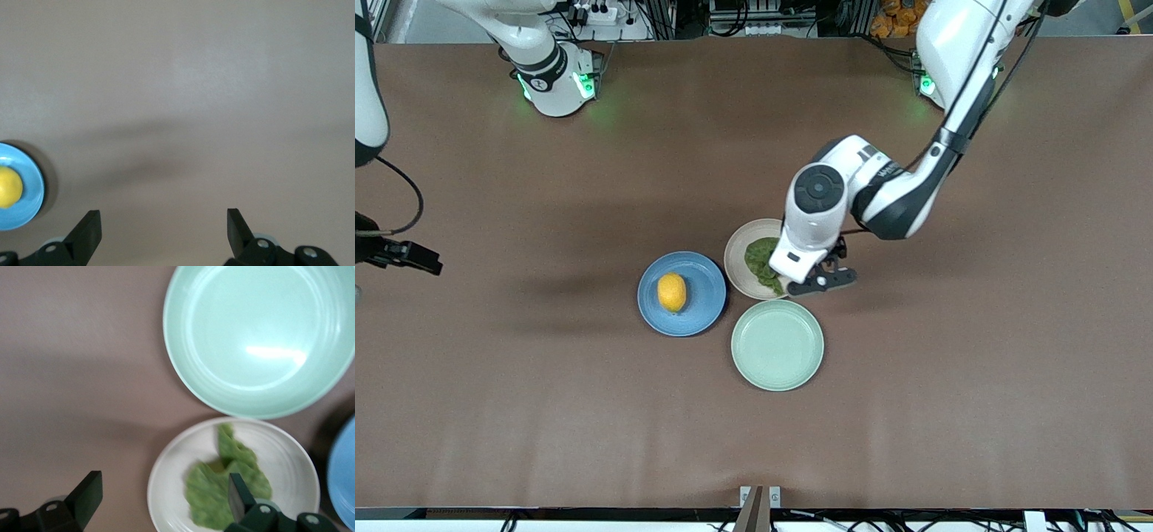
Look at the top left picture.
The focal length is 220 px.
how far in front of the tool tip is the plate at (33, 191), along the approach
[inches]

12.1 inches

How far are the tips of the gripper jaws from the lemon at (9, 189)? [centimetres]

43.4 centimetres

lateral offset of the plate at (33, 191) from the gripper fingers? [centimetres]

31.2 centimetres left

